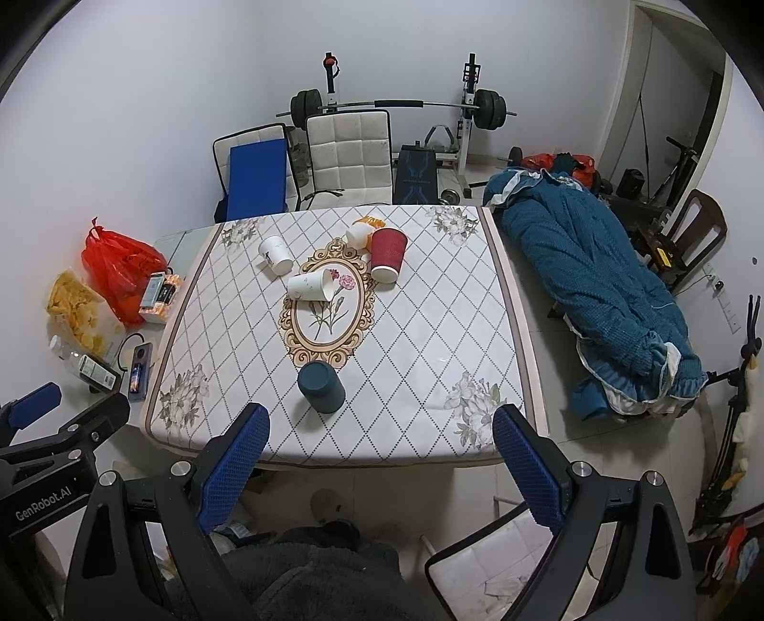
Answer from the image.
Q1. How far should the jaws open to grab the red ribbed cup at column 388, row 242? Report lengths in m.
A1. 0.071 metres

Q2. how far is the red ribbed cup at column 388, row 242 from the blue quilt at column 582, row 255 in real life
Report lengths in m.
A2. 1.099 metres

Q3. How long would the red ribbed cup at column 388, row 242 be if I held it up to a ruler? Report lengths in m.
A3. 0.128 metres

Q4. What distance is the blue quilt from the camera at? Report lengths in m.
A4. 1.150 metres

